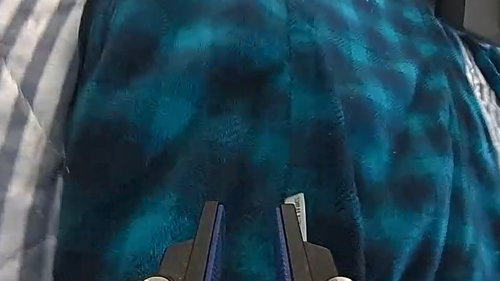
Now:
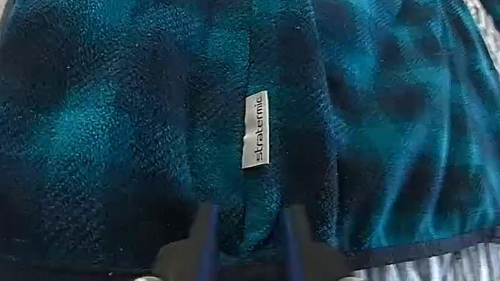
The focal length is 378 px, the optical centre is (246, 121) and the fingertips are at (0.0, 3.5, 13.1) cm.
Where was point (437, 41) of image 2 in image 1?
[444, 129]
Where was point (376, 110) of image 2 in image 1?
[389, 201]
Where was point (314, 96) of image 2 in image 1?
[344, 196]
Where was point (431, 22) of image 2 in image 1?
[440, 110]
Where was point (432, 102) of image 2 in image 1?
[436, 190]
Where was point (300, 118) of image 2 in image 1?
[332, 216]
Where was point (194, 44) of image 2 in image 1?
[242, 152]
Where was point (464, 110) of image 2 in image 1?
[463, 194]
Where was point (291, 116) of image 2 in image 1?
[324, 214]
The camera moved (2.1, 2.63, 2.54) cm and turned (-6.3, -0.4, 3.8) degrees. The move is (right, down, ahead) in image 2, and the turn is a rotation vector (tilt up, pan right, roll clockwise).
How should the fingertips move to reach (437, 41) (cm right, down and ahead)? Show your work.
Match in image 1: (444, 129)
Lens distortion: too large to triangulate
Depth ~ 26.5 cm
Right of the camera ~ 15.0 cm
Down from the camera ~ -6.2 cm
Offset = (right, down, depth) - fingertips = (15.0, -6.2, 26.5) - (0.0, 3.5, 13.1) = (15.0, -9.7, 13.4) cm
If I closed now, would that point be between the fingertips? no
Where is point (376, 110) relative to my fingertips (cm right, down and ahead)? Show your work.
Match in image 1: (389, 201)
Lens distortion: too large to triangulate
Depth ~ 20.3 cm
Right of the camera ~ 7.3 cm
Down from the camera ~ -0.6 cm
Offset = (right, down, depth) - fingertips = (7.3, -0.6, 20.3) - (0.0, 3.5, 13.1) = (7.3, -4.1, 7.2) cm
If I closed now, would that point be between the fingertips? no
